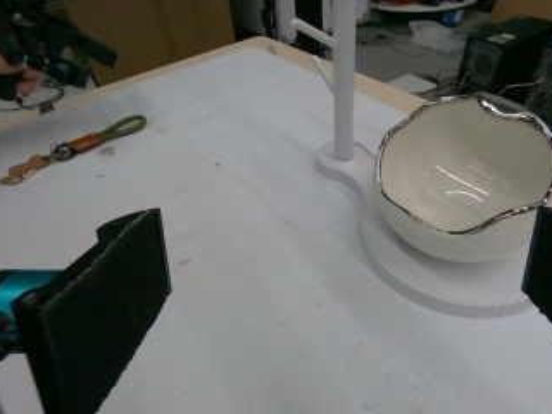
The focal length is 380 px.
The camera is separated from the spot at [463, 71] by 1.540 metres.
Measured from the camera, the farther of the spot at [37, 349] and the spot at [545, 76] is the spot at [545, 76].
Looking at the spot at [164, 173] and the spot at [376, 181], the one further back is the spot at [164, 173].
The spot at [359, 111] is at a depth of 0.503 metres.
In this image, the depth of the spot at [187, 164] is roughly 0.451 metres.
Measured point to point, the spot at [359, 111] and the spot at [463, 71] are 1.322 metres apart.
